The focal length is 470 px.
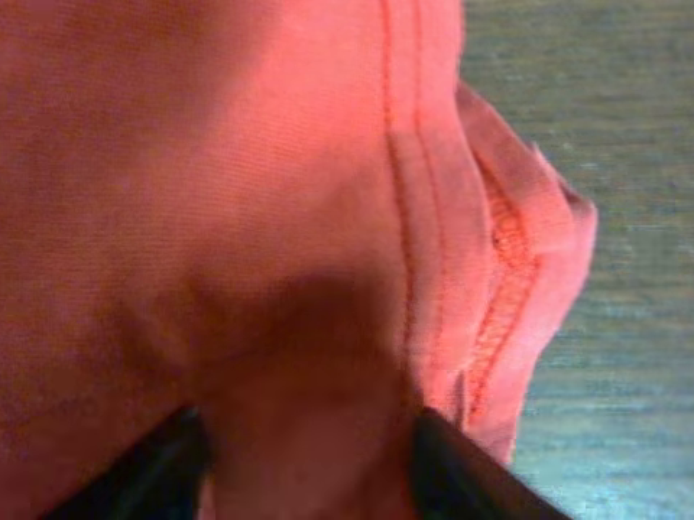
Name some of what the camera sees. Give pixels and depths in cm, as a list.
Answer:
- shirt (136, 189): 9.5 cm

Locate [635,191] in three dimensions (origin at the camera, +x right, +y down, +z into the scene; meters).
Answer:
(0.064, -0.015, 0.110)

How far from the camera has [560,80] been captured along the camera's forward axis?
0.112 m

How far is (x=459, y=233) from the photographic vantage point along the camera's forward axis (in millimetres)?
94

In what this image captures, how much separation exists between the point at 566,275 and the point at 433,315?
1.11 inches

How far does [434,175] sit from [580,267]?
0.035 meters

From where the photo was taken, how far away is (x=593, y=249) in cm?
10.8

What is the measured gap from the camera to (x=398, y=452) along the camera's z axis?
0.092 meters

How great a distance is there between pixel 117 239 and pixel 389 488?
7.5 centimetres

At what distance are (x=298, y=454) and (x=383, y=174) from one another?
2.31 inches

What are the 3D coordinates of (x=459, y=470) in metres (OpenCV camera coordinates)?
(0.016, 0.030, 0.069)

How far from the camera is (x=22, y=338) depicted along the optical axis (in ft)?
0.299

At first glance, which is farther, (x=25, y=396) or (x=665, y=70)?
(x=665, y=70)

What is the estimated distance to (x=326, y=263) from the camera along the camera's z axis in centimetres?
9.7

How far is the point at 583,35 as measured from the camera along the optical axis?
0.113m

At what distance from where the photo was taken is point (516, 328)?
0.095 meters

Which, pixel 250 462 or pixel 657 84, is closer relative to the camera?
pixel 250 462
